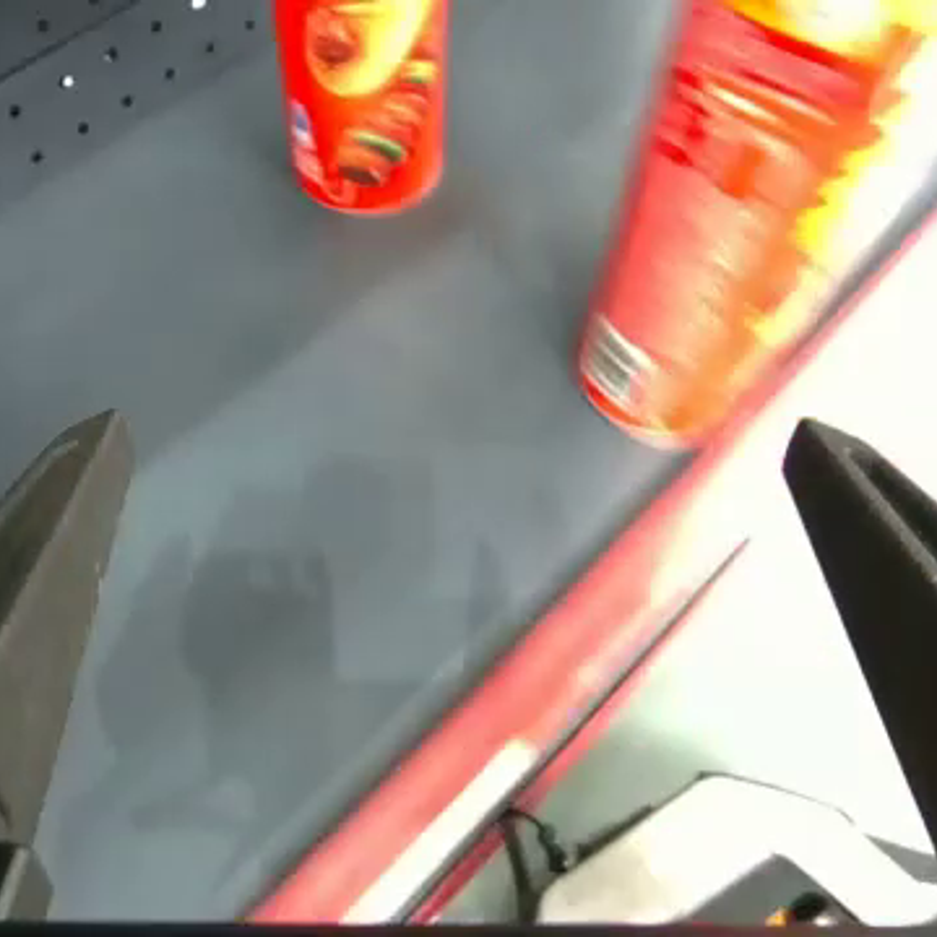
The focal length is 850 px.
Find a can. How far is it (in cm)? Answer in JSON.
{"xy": [363, 48], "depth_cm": 30.2}
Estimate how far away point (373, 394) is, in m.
0.336
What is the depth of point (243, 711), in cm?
27.9
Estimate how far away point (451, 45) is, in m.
0.418
